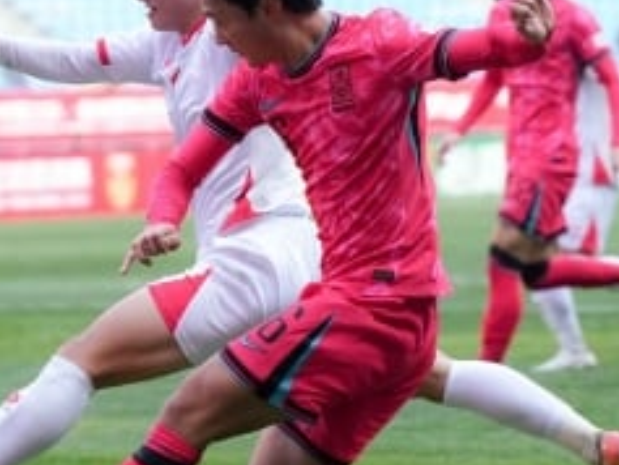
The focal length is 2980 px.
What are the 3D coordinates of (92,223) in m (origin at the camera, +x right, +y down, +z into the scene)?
(-2.49, -0.10, 34.17)

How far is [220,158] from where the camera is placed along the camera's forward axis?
8.41 m

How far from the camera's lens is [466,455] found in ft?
40.0

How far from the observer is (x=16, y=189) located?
117ft

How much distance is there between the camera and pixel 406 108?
7.94 m

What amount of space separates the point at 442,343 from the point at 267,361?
32.3 ft

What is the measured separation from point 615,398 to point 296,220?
539 cm

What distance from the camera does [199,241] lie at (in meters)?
9.25

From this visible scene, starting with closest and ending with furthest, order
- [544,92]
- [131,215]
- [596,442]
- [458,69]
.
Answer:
[458,69], [596,442], [544,92], [131,215]

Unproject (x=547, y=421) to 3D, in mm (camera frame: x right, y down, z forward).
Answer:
(750, 598, 9423)

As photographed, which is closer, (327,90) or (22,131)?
(327,90)

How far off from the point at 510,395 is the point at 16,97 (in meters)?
28.0

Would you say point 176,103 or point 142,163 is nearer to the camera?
point 176,103

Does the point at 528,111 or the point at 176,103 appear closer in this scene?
the point at 176,103

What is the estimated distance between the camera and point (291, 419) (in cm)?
824

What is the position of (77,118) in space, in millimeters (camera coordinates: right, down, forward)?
(-2921, -1428, 37394)

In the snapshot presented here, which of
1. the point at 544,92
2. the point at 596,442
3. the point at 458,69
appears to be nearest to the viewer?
the point at 458,69

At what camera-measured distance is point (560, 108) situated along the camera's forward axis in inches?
594

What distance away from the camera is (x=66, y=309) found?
21.0m

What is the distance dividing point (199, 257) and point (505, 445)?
3674 mm

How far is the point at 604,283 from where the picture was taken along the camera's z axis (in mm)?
15240

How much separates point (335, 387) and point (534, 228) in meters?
7.04

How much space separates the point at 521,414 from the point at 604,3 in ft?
132
